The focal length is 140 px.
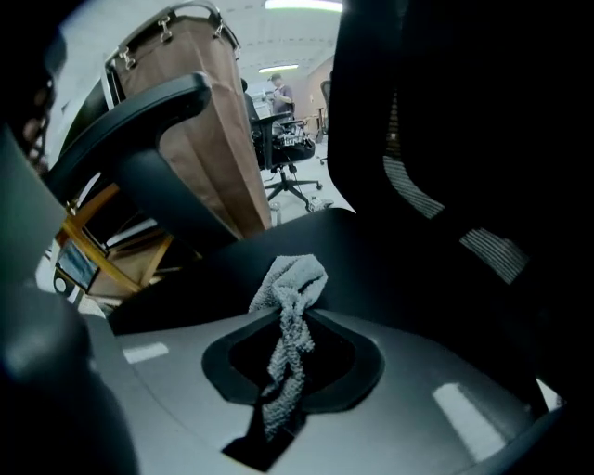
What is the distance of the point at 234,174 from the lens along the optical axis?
0.393 m

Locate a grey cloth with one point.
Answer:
(295, 277)

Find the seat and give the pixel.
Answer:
(391, 270)

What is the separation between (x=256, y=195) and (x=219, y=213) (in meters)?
0.161

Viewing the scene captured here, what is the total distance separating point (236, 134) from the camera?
37.0 centimetres

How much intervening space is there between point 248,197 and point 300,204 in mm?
886

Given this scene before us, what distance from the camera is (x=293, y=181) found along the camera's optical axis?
4.377 ft

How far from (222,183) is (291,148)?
2.156 feet

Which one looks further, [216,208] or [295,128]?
[295,128]

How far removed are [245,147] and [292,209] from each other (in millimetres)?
844

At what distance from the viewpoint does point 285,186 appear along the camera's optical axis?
1.271 m

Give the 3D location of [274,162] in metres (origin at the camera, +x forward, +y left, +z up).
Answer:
(0.916, 0.170, 0.540)

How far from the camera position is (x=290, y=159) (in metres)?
0.905

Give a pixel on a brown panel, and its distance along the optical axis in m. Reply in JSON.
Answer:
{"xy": [209, 121], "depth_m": 0.277}

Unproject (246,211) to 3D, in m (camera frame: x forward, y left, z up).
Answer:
(0.493, 0.190, 0.102)

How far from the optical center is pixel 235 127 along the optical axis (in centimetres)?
36.4

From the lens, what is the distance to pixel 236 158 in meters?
0.364

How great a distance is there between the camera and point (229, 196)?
1.473 feet

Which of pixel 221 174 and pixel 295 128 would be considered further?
pixel 295 128

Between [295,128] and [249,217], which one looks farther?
[295,128]
